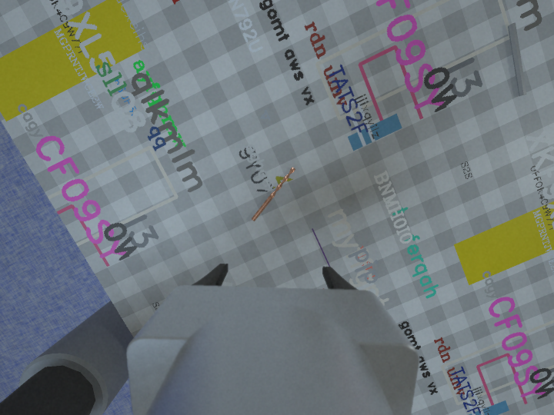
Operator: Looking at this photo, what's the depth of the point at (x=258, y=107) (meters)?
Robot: It's about 0.222 meters away.
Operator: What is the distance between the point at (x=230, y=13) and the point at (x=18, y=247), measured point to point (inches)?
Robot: Looks like 56.9 inches.
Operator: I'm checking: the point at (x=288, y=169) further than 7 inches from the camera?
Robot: yes
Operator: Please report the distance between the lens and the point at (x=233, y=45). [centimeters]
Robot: About 21.4 centimeters.
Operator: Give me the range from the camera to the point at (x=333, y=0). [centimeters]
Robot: The camera is 20.9 centimeters from the point at (x=333, y=0).
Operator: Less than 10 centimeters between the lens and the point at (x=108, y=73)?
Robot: no
